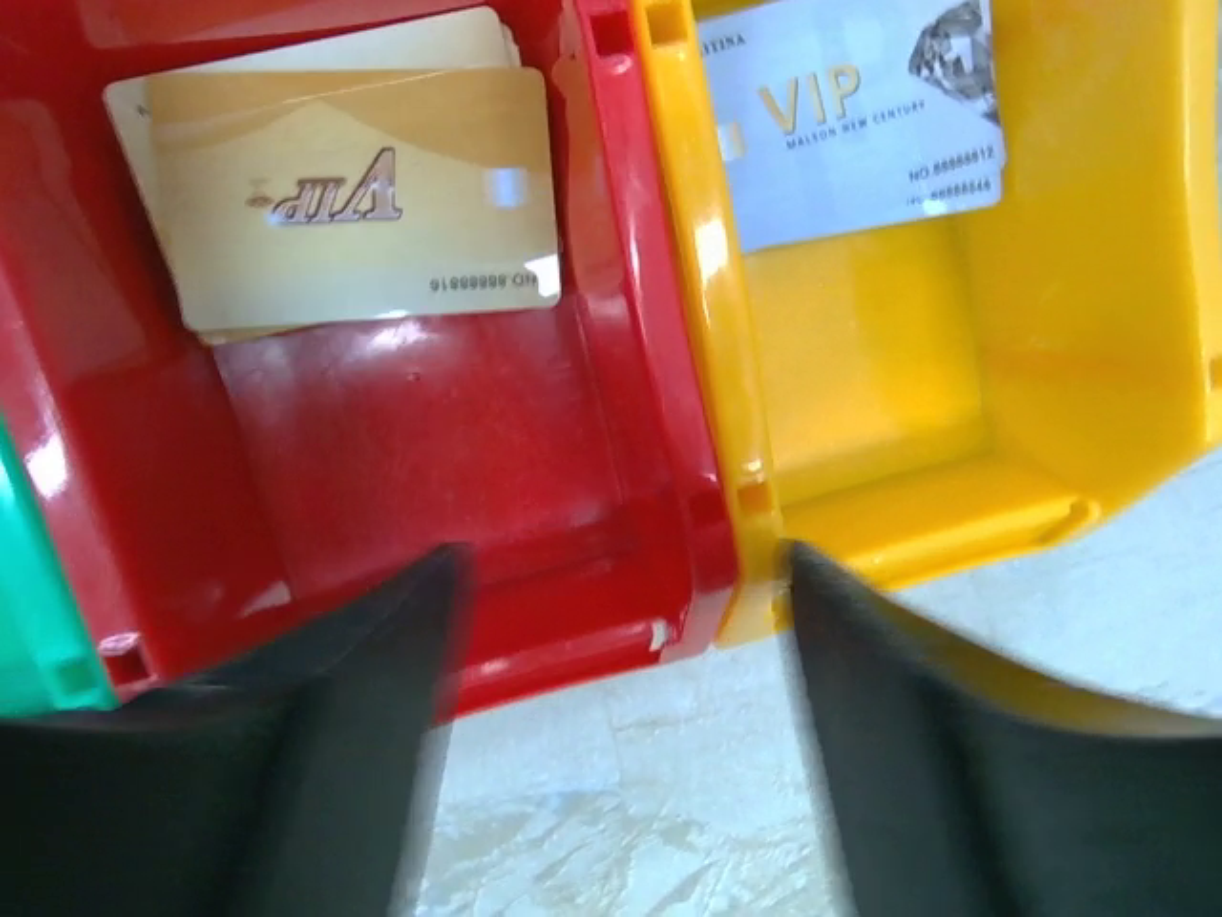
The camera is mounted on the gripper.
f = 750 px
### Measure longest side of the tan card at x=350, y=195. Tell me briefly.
Best guess, 85 mm.

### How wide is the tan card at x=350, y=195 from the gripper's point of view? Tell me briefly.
About 53 mm.

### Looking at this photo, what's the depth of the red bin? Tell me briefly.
Estimated at 187 mm.

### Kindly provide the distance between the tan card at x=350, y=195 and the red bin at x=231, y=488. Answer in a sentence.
I get 78 mm.

